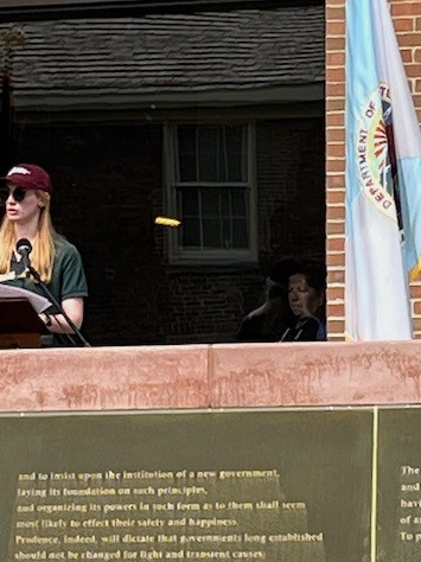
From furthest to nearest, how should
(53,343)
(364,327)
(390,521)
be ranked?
(53,343) → (364,327) → (390,521)

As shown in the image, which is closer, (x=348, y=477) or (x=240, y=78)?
(x=348, y=477)

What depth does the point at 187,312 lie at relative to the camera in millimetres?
10667

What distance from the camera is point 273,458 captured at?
7484mm

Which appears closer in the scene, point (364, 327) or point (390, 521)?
point (390, 521)

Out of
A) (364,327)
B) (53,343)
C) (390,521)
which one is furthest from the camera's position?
(53,343)

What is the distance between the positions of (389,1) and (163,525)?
3.70m

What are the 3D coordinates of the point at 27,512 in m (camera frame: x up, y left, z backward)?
(-0.84, 0.66, -7.63)

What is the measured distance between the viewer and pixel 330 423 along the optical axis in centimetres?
748

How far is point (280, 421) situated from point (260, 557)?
0.49m

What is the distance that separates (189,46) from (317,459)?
3.91 m

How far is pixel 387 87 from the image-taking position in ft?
29.8

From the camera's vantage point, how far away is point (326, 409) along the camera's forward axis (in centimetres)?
751

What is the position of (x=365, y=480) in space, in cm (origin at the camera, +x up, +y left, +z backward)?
(-70, -54, -739)

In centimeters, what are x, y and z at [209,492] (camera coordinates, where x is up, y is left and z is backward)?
(-75, 0, -749)

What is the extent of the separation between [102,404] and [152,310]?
293 centimetres

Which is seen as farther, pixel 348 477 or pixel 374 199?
pixel 374 199

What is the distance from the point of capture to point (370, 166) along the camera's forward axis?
8.96 metres

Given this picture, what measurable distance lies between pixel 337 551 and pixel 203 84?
402 centimetres

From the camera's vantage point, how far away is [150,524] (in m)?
7.50

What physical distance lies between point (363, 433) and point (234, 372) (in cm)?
54

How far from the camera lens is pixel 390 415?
24.4 feet

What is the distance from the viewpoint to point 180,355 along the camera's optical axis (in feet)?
25.3
